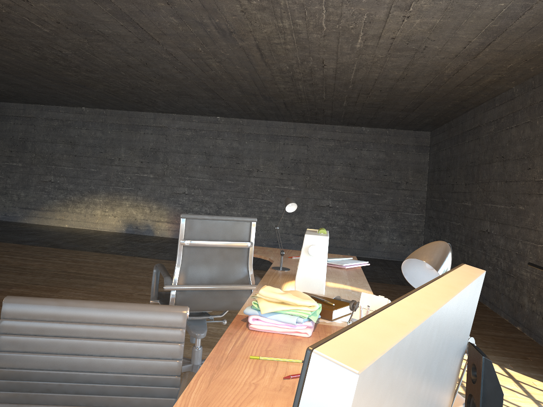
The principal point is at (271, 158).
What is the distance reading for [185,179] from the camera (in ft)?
32.2

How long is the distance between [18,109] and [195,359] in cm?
947

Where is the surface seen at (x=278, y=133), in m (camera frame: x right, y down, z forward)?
(0.14, -0.50, 9.66)

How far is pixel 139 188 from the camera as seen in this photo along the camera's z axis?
991cm

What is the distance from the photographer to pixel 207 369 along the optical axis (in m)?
1.17

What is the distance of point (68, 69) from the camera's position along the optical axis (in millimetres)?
6275

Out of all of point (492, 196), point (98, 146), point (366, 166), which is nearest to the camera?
point (492, 196)

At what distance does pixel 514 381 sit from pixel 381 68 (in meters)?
3.03

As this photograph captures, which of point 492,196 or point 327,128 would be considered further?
point 327,128

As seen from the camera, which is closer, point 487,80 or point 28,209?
point 487,80

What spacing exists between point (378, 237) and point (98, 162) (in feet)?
19.9

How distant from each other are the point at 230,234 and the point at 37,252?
16.1 feet

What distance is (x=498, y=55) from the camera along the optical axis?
13.6 ft

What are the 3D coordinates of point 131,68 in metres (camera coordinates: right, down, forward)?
(-1.76, -1.13, 5.88)

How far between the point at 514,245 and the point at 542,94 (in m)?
1.57

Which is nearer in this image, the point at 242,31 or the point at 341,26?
the point at 341,26

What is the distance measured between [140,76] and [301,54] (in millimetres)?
2679

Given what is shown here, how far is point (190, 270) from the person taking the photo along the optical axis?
8.34 ft

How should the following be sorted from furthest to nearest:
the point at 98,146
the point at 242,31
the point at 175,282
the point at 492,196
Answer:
1. the point at 98,146
2. the point at 492,196
3. the point at 242,31
4. the point at 175,282

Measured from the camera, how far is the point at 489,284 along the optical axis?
5.46 m

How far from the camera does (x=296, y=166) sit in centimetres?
957

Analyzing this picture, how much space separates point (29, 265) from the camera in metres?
5.60

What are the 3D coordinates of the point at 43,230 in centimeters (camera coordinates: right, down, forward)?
(-451, 143, 926)
